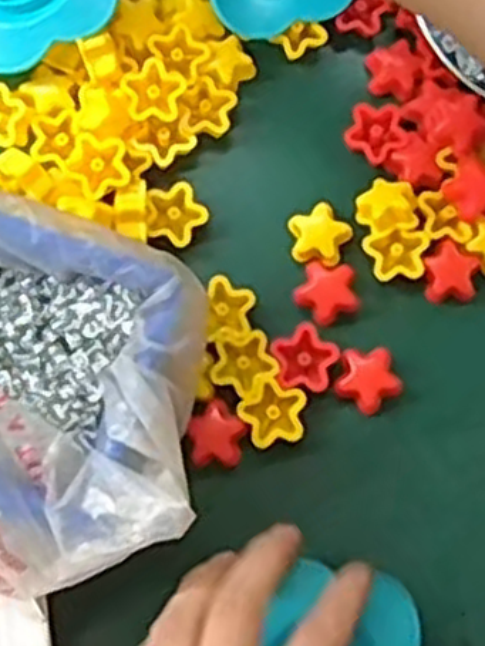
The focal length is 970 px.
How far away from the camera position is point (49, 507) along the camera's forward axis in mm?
342

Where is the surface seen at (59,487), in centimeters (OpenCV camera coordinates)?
(-6.3, 5.5, 34.6)

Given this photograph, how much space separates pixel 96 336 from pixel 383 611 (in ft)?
0.48

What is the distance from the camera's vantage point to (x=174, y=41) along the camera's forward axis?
40.5cm

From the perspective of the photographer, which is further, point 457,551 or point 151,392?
point 457,551

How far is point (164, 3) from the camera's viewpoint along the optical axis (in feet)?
1.36

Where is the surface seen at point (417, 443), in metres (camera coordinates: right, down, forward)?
(0.071, 0.048, 0.400)

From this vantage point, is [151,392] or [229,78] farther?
[229,78]

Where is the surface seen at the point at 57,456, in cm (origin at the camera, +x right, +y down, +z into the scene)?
(-6.5, 4.6, 35.4)

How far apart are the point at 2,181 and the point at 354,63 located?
0.16 metres

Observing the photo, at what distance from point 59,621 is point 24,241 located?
14.4 cm

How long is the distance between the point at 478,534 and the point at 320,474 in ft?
0.22

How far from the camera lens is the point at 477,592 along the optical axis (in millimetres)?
393

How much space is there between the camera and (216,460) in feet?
1.28

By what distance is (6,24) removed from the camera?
1.282 ft

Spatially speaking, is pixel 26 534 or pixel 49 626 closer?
pixel 26 534

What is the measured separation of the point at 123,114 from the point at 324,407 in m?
0.14

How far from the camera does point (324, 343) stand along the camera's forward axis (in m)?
0.40

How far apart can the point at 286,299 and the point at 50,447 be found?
0.11 meters

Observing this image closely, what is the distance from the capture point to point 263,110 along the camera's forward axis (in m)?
0.42

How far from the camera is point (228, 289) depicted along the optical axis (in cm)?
39.8
